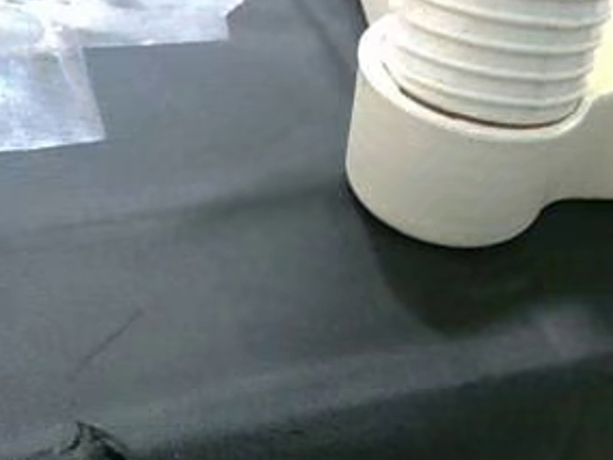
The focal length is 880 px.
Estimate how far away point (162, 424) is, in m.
0.188
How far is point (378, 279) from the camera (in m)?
0.225
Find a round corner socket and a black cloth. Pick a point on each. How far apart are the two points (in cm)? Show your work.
Round corner socket: at (447, 180), depth: about 21.9 cm
Black cloth: at (374, 420), depth: about 20.2 cm
Offset in the image plane: about 6.2 cm
Depth offset = 21.9 - 20.2 = 1.7 cm
Distance = sqrt(offset in the image plane^2 + depth offset^2) = sqrt(6.2^2 + 1.7^2) = 6.4 cm
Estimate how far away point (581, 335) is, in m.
0.224
